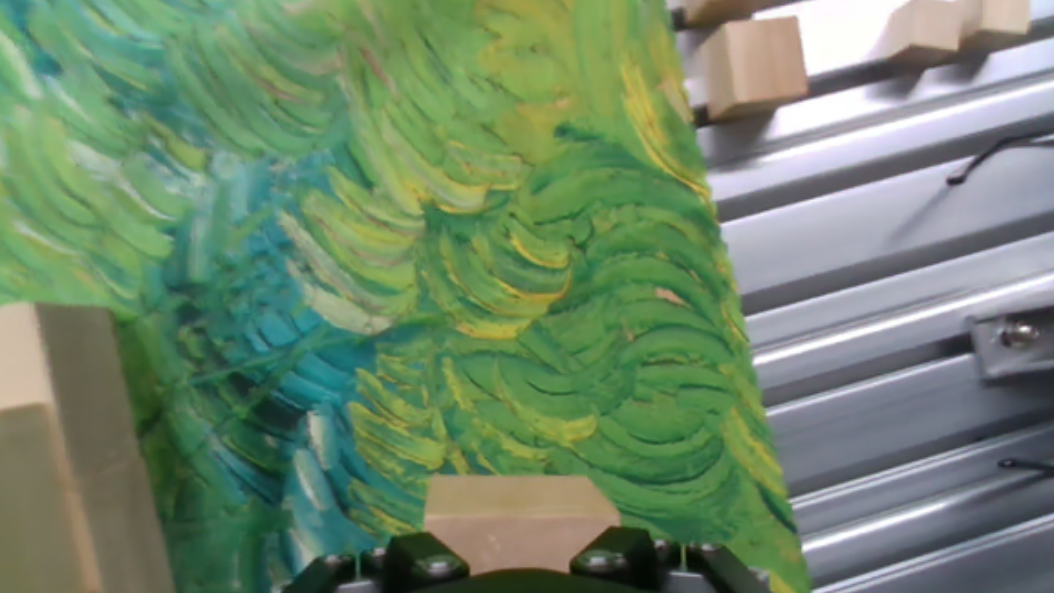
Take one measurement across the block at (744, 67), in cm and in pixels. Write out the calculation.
Actual size: about 3.7 cm
Opposite edges: (705, 75), (802, 57)
Size in the image = sqrt((802 - 705)^2 + (75 - 57)^2) = 99 px
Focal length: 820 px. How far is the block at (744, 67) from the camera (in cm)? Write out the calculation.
Depth = focal length * actual size / size in the image = 820 * 3.7 / 99 = 30.6 cm
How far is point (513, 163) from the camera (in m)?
0.33
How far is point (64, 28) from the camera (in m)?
0.31
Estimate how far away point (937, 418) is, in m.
0.35
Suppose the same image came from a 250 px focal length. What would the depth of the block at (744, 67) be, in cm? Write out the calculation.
Depth = focal length * actual size / size in the image = 250 * 3.7 / 99 = 9.3 cm
